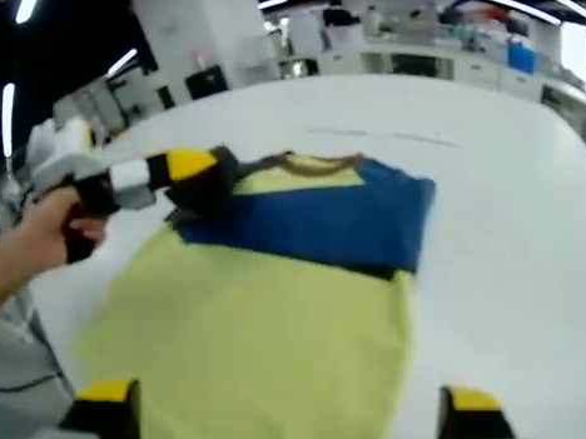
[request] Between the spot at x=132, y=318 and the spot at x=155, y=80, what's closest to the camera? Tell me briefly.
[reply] The spot at x=132, y=318, it seems.
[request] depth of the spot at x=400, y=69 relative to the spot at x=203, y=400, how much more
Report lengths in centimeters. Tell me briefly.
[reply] It's 241.6cm deeper.
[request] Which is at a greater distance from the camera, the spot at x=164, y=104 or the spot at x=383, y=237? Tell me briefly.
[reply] The more distant is the spot at x=164, y=104.
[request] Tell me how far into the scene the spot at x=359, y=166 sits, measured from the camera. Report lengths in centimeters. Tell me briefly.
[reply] It's roughly 35.5cm from the lens.
